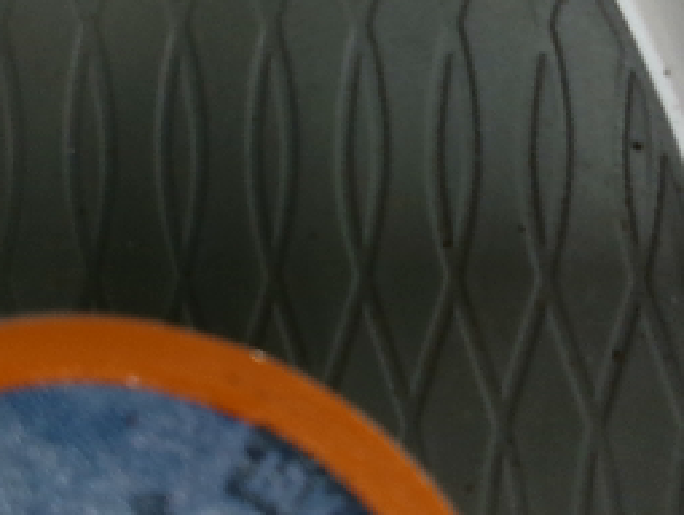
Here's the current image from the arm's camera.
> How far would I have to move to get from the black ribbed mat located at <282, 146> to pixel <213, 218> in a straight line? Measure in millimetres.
11 millimeters
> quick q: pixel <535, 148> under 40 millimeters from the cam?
no
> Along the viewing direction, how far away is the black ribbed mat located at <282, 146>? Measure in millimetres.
90 millimeters
